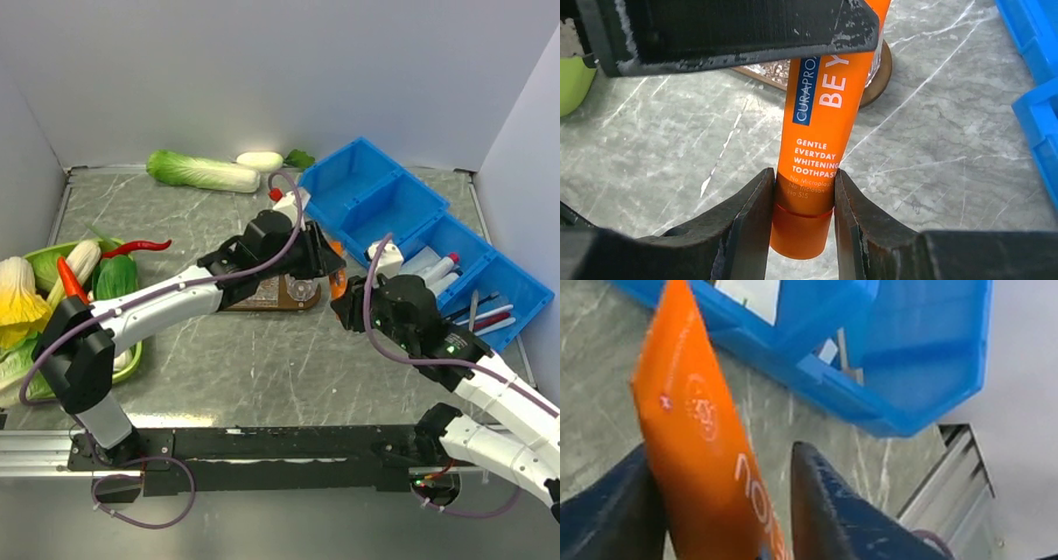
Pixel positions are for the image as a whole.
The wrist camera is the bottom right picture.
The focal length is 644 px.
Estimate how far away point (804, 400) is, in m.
0.502
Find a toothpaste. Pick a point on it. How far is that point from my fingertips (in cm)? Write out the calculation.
Where the fingertips would meet: pixel (730, 453), depth ~ 14.9 cm
Toothpaste: pixel (717, 537), depth ~ 13.6 cm
Forward = object depth - fingertip depth = 13.6 - 14.9 = -1.3 cm
Right of the fingertips ~ -0.2 cm
Down from the fingertips ~ 1.6 cm
Straight-line distance = sqrt(forward**2 + right**2 + down**2) = sqrt((-1.3)**2 + (-0.2)**2 + 1.6**2) = 2.1 cm
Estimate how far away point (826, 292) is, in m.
0.387
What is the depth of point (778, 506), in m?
0.470
